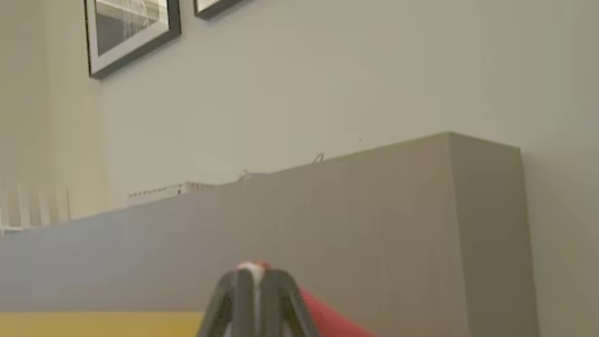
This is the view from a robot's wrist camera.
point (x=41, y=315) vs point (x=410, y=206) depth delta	24 centimeters
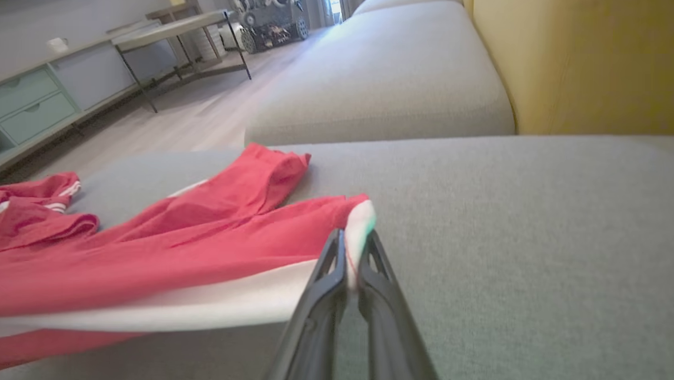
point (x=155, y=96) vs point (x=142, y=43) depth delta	61 centimeters
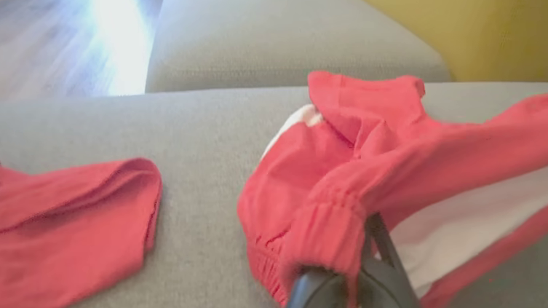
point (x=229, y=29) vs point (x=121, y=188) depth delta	42 centimeters
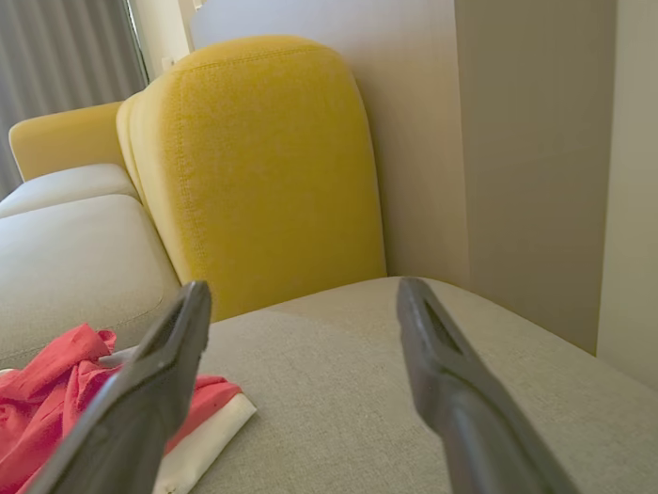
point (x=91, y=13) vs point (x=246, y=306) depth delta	258 centimeters
